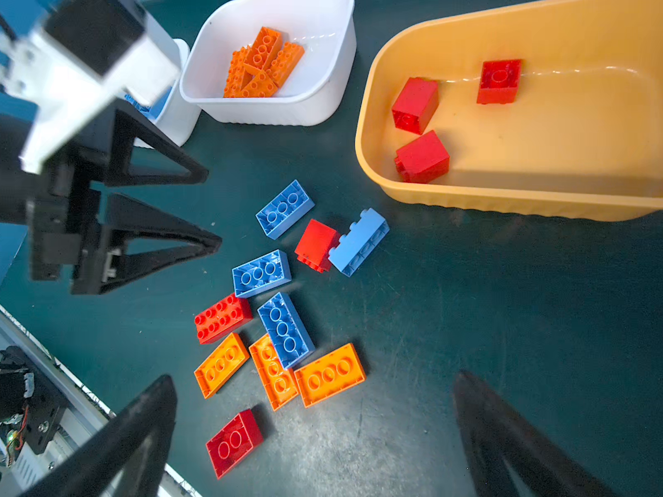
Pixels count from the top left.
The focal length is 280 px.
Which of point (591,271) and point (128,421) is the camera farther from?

point (591,271)

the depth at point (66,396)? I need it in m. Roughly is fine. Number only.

0.38

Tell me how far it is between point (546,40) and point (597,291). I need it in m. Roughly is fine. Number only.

0.21

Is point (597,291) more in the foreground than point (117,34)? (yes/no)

no

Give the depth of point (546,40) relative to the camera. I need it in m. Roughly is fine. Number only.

0.27

